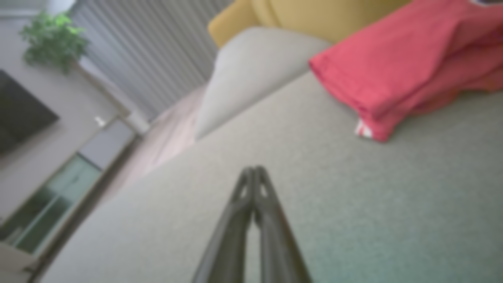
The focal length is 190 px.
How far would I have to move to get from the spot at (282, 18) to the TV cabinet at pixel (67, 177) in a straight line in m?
2.34 meters
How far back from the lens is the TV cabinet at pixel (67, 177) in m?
1.82 meters
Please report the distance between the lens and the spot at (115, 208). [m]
0.44 meters
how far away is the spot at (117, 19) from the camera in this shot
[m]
2.95 meters
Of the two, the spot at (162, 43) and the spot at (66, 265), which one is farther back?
the spot at (162, 43)
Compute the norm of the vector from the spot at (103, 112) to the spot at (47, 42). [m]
1.04 meters
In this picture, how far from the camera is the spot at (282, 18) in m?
1.21 meters
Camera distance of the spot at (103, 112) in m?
2.92 meters
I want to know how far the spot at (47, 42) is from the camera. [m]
2.28 meters
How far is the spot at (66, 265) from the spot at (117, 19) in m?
3.92 meters
